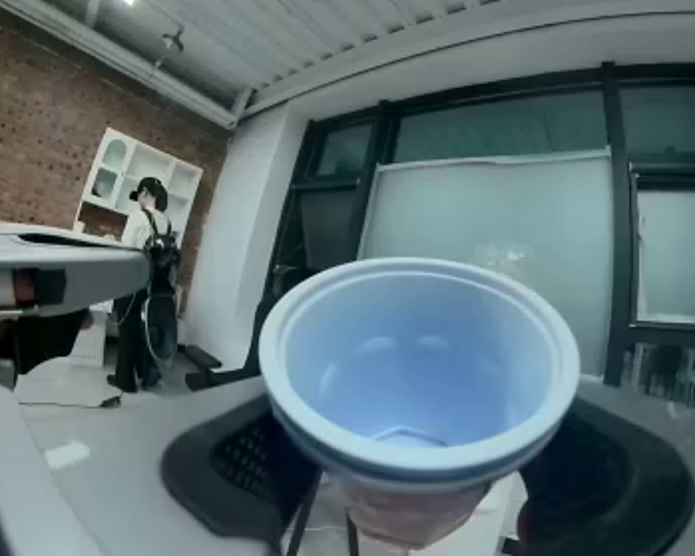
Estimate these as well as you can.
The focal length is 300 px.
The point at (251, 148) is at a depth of 9.5 ft.
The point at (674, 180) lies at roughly 2.8 ft from the camera.
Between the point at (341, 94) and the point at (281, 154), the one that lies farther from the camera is the point at (281, 154).
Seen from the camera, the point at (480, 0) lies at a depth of 3.9 ft.
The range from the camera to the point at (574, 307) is 4.0 ft.
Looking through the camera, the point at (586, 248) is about 3.9 ft away.
